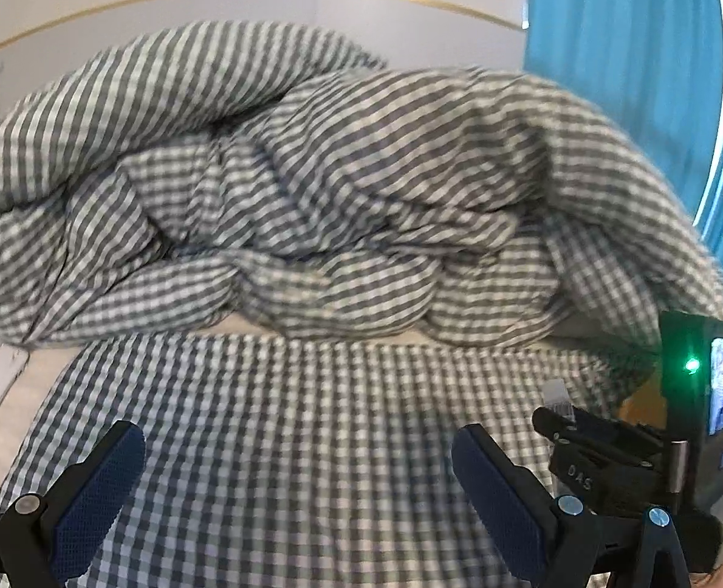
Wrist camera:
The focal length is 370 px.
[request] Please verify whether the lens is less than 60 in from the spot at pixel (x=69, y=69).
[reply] Yep
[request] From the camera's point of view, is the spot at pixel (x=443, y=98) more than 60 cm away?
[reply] Nope
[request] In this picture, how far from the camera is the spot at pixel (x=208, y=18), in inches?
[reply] 34.5 in
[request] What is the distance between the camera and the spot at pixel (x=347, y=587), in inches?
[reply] 8.9 in
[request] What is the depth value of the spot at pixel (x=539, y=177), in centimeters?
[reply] 38.8 cm
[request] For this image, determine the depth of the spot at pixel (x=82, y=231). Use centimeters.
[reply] 33.9 cm
